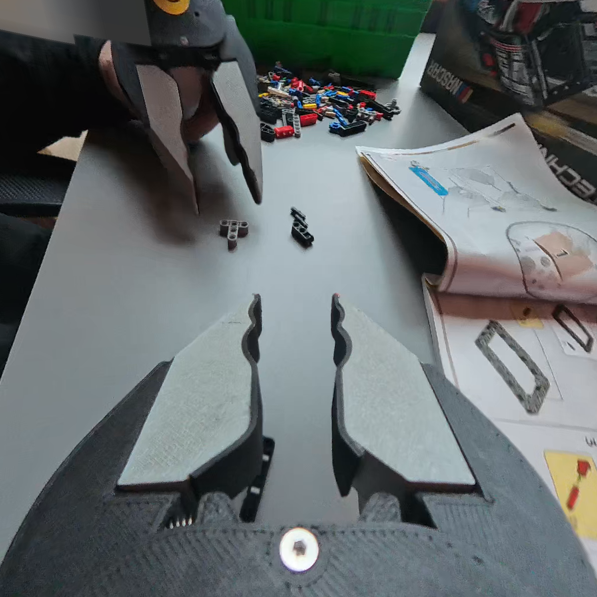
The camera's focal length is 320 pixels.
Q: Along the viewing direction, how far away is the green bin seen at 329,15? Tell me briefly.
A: Looks like 454 millimeters.
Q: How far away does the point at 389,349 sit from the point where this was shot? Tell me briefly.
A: 99 millimeters, roughly.
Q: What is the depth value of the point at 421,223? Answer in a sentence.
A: That's 312 millimeters.
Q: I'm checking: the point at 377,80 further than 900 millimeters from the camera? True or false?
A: false
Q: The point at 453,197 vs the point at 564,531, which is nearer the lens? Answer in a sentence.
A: Pretty sure it's the point at 564,531.
